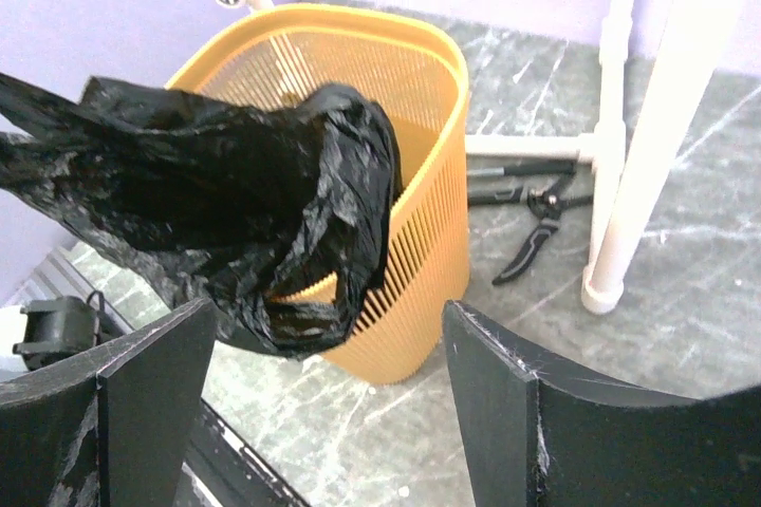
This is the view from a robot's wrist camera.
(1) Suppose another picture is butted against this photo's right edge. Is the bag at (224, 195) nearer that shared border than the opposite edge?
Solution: no
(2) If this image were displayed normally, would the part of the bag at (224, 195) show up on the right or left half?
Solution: left
